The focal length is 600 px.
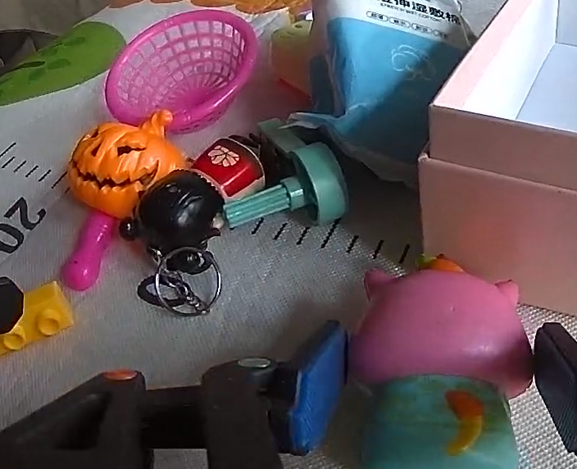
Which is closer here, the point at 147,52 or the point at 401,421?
the point at 401,421

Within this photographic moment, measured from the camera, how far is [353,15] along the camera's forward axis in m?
0.236

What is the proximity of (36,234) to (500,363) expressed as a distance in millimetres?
223

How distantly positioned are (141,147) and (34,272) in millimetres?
73

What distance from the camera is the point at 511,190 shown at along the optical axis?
0.536 feet

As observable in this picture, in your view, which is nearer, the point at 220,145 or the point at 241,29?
the point at 220,145

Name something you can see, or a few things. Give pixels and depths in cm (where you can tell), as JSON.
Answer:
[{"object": "pink plastic net scoop", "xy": [184, 65]}, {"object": "orange plastic pumpkin", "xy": [123, 159], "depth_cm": 23.8}]

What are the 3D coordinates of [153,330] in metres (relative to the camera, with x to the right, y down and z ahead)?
(-0.049, 0.034, 0.216)

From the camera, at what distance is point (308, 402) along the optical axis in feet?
0.348

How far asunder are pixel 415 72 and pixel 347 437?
139 mm

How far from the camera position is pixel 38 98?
0.362 meters

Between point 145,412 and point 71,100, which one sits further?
point 71,100

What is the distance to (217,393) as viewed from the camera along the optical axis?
0.089 m

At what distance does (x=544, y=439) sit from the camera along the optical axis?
6.13 inches

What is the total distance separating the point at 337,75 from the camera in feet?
0.742

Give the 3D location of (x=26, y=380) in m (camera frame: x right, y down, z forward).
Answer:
(-0.099, 0.054, 0.208)

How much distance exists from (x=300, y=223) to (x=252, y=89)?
0.366ft

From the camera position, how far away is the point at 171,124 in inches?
10.76
